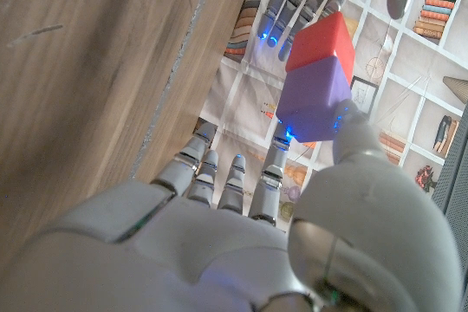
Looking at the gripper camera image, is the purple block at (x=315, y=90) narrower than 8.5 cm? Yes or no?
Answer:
yes
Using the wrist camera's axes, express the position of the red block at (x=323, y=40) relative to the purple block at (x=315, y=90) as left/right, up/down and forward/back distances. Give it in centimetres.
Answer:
right: 0.9 cm, up: 3.6 cm, forward: 1.1 cm
